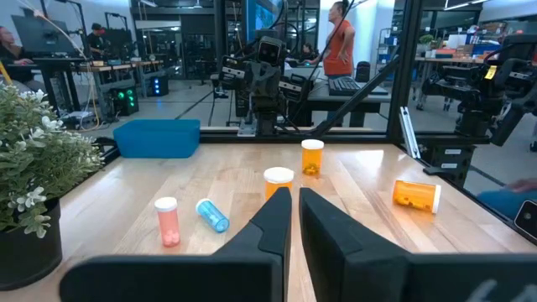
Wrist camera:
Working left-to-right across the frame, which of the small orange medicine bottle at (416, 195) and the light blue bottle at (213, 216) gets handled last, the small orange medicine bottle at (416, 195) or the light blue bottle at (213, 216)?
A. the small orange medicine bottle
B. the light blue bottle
A. the small orange medicine bottle
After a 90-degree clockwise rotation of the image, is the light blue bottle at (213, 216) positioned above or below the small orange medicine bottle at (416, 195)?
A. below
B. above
B. above
